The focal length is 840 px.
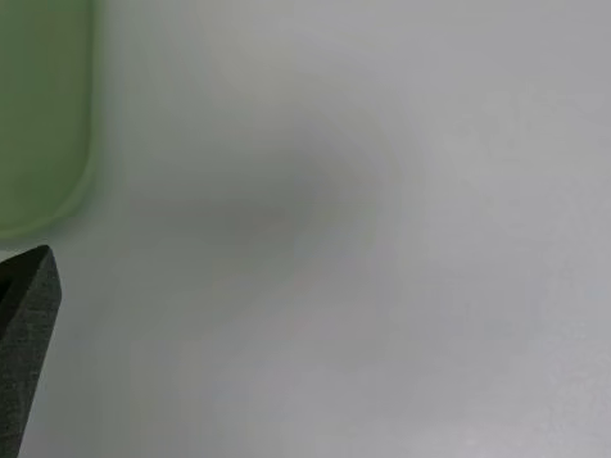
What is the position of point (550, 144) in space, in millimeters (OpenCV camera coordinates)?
(84, -28, 291)

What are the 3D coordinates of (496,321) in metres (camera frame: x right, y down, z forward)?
(0.066, 0.032, 0.285)

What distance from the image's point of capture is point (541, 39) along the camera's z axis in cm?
29.4

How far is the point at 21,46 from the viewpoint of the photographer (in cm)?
29.2

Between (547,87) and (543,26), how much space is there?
0.070 ft

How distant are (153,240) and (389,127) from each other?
90mm

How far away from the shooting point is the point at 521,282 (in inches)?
11.27

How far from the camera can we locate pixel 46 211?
11.31 inches

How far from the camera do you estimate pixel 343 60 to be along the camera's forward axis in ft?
0.961

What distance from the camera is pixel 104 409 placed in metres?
0.282

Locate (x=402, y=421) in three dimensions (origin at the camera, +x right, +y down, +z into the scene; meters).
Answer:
(0.033, 0.066, 0.282)

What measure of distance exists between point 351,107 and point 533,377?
112 mm

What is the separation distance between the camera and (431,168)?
290 mm

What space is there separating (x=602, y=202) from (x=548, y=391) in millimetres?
68

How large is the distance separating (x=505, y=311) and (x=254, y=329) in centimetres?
8.6

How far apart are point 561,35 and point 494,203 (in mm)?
62

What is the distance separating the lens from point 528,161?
0.952ft

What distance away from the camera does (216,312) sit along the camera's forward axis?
0.934ft
